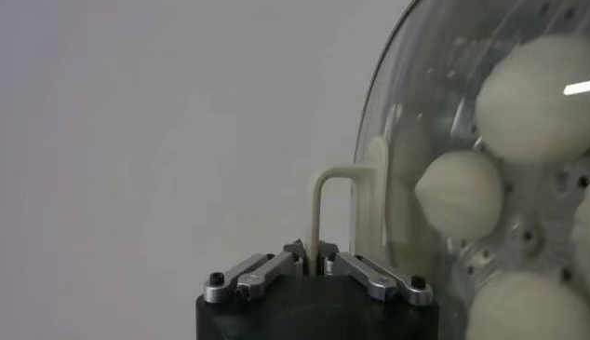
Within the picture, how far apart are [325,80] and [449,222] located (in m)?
0.292

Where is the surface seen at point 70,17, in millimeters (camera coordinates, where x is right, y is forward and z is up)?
(-325, 441, 220)

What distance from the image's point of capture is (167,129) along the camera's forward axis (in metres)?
0.466

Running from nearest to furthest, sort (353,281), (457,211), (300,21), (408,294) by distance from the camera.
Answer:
1. (408,294)
2. (353,281)
3. (457,211)
4. (300,21)

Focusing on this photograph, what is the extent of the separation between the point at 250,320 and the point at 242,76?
39.7 centimetres

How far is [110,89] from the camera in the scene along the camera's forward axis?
1.488 feet

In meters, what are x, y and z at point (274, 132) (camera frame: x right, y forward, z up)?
(-0.031, 0.479, 0.058)

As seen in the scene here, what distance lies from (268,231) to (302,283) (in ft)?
1.070

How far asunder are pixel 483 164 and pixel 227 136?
0.346 meters

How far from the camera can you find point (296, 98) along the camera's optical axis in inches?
18.74

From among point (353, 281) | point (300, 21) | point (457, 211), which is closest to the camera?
point (353, 281)

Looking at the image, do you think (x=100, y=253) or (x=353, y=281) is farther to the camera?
(x=100, y=253)

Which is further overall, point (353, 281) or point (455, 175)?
point (455, 175)

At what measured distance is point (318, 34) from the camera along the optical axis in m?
0.465

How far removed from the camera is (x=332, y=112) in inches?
18.87

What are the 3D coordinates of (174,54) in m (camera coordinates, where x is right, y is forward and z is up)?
(-0.179, 0.452, 0.171)

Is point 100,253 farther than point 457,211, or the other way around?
point 100,253

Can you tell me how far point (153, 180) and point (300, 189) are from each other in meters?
0.228

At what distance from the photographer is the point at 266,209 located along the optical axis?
19.13 inches

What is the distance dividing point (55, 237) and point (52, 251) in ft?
0.080

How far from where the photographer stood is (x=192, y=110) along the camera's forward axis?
46.4 centimetres

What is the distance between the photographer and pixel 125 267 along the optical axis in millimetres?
484

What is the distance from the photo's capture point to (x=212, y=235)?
48.6cm
